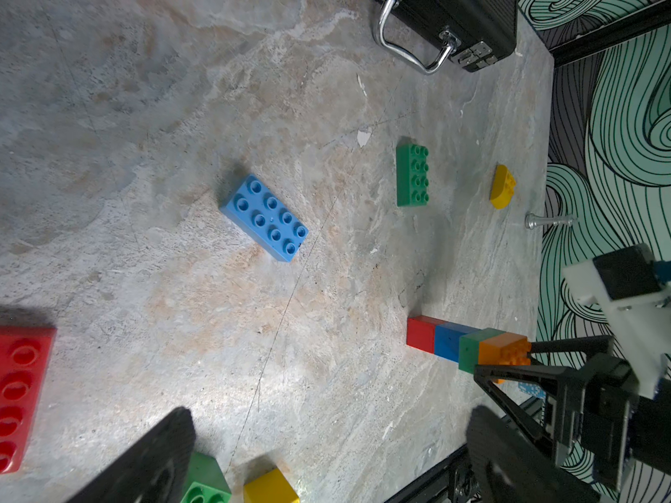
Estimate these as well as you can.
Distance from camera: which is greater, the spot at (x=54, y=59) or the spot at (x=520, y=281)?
the spot at (x=520, y=281)
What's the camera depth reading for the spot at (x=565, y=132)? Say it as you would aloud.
sixty-seven centimetres
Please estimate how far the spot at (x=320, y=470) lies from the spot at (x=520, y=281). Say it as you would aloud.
fifty-one centimetres
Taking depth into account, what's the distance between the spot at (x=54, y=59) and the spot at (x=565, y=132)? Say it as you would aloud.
eighty-eight centimetres
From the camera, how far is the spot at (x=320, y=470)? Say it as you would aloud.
twenty-eight centimetres
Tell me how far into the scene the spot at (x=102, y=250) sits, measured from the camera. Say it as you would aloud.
seventeen centimetres
